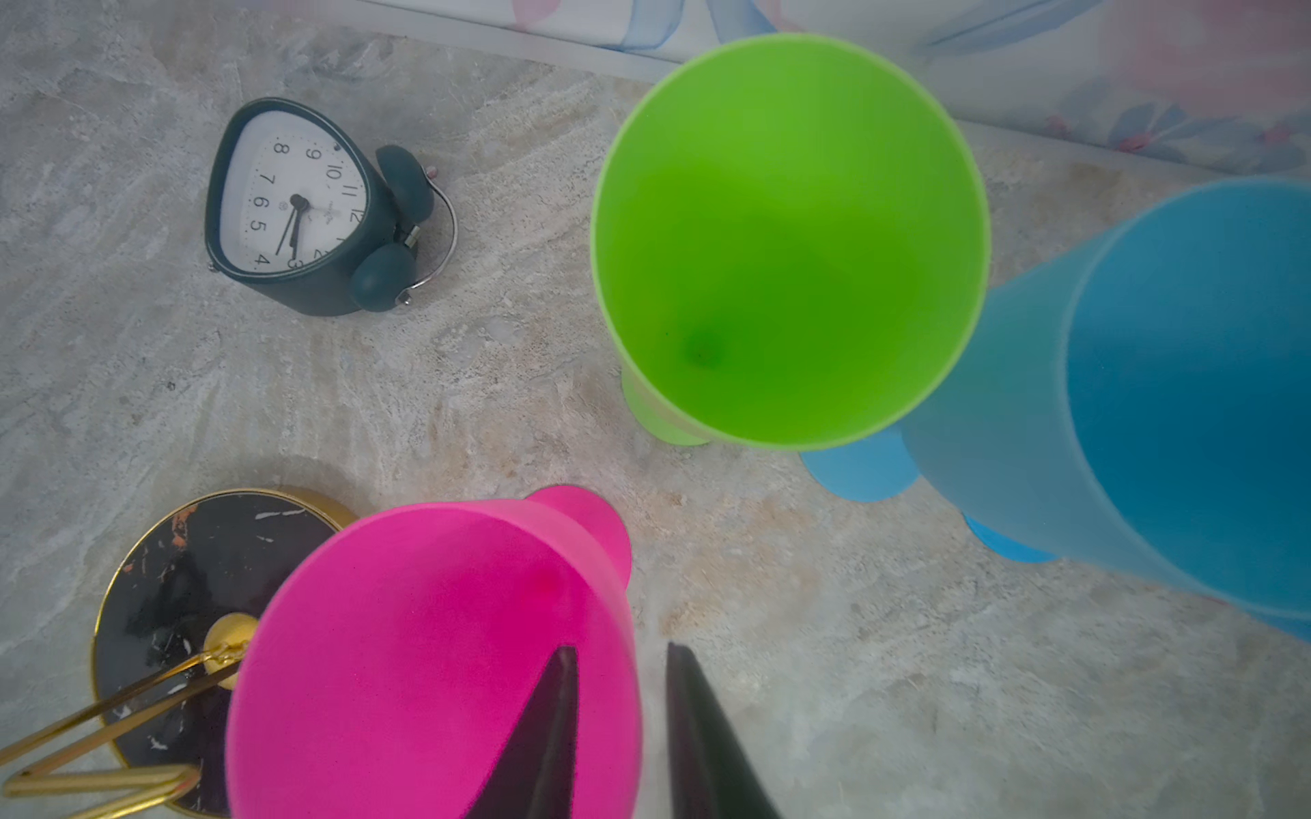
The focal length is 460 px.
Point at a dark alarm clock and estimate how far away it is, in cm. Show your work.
Location: (311, 223)
Edges: (289, 306), (357, 148)
Apparent size = √((357 - 289)² + (306 - 148)²) = 172 px
Real size ≈ 8.1 cm
Depth = focal length × real size / apparent size = 460 × 8.1 / 172 = 21.7 cm
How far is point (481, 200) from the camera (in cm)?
27.2
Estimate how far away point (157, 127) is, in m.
0.282
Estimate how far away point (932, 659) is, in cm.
24.5
